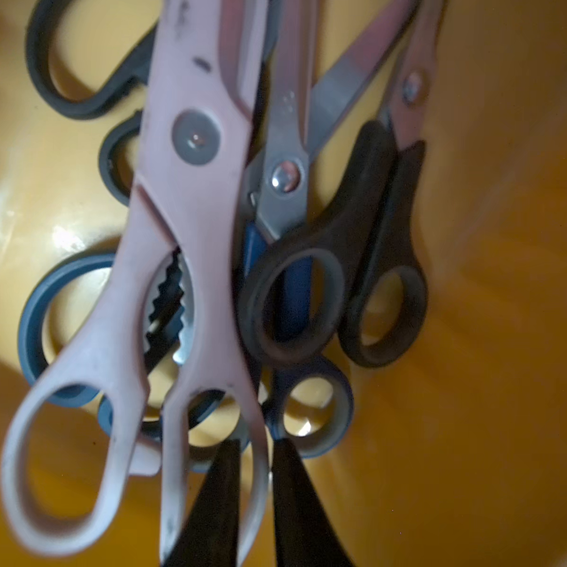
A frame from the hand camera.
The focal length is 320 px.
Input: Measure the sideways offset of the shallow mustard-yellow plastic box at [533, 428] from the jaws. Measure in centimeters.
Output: right 6.4
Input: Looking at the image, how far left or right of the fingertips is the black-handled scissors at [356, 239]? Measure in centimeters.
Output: right 2.8
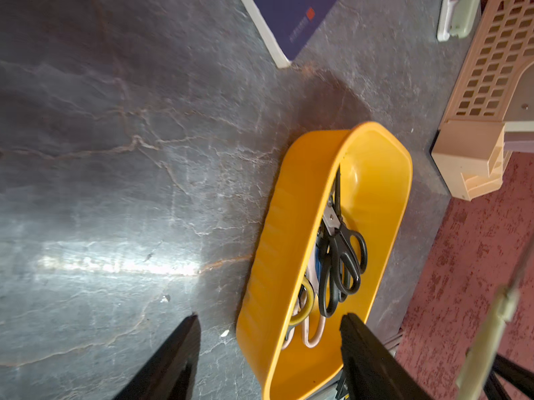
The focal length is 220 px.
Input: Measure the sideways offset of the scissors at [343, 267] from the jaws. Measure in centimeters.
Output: right 8.4
